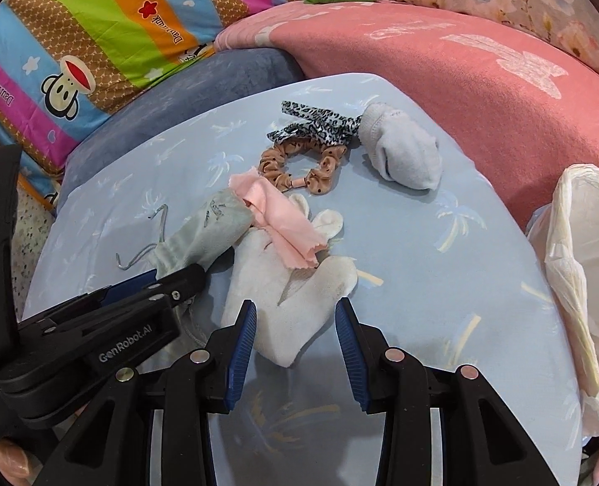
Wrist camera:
distance camera the grey-blue sock at pixel 401,154
No need to be exact.
~15 centimetres.
Work out how far pixel 391,309 is from the camera's viewpoint. No need to be exact.
~13 centimetres.
Tell me if the pink cloth at pixel 281,216 is nearer to the camera than 20 centimetres.
Yes.
Where along the depth axis is the leopard-print ribbon at pixel 314,125, counting from the camera? No need to be exact.
~20 centimetres.
